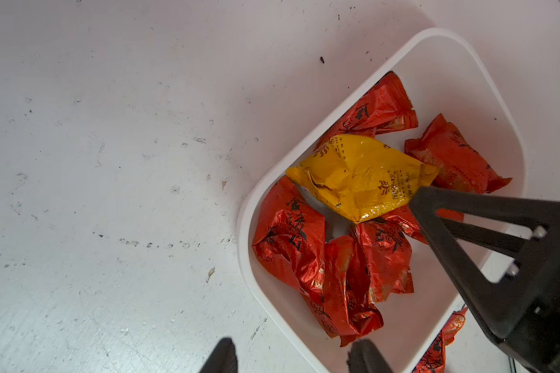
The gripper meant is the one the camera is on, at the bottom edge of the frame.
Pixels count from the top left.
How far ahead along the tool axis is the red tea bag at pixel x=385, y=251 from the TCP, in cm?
It's 12.6 cm.
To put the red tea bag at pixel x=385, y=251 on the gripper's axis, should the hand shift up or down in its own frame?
It's down in the gripper's frame.
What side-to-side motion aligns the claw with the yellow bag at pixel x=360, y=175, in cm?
Estimate: 4.8 cm to the right.
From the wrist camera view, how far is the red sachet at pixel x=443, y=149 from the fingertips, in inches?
9.3 in from the fingertips.
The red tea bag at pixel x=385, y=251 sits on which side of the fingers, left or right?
Right, no doubt.
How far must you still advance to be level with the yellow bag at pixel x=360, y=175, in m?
About 0.142 m.
